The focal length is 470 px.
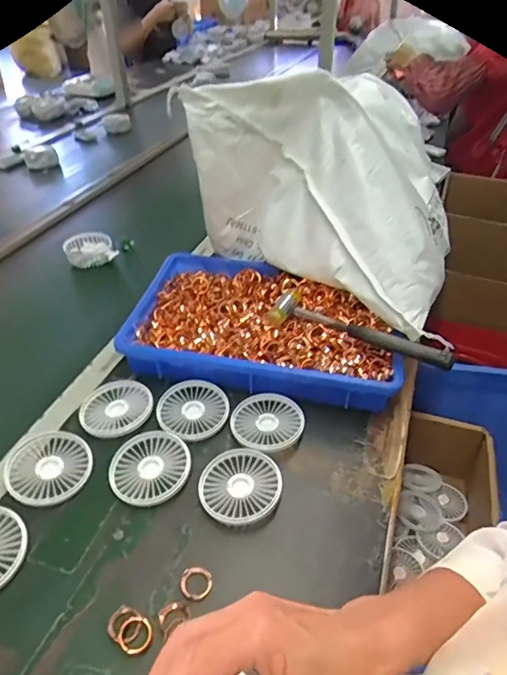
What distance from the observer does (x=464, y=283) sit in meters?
1.142

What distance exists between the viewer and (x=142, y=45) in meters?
2.448

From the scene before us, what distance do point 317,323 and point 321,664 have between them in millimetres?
416

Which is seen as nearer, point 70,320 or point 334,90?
point 334,90

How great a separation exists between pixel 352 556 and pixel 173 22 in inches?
105.07

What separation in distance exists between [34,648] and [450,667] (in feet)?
1.086

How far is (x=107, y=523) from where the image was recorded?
1.568 ft

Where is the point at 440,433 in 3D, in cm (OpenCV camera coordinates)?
(36.5, 18.7, 91.4)

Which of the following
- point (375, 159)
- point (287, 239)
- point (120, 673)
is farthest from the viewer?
point (287, 239)

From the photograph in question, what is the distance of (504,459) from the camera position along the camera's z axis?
853 millimetres

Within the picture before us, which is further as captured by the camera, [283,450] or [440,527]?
[440,527]

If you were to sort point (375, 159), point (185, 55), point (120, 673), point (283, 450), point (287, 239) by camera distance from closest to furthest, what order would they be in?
point (120, 673) < point (283, 450) < point (375, 159) < point (287, 239) < point (185, 55)

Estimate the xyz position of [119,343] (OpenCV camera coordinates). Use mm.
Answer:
(-176, 8, 613)

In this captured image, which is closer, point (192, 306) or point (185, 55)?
point (192, 306)

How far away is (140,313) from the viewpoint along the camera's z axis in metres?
0.667

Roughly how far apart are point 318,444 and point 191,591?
0.715 feet

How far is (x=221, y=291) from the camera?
0.709 m

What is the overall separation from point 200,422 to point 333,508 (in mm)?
186

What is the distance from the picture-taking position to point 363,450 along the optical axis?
0.558 meters

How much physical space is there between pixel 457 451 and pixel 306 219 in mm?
563

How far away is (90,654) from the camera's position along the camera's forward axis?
0.391 meters

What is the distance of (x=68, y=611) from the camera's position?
0.417m

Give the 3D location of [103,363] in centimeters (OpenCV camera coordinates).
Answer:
(-21.0, 3.7, 65.9)
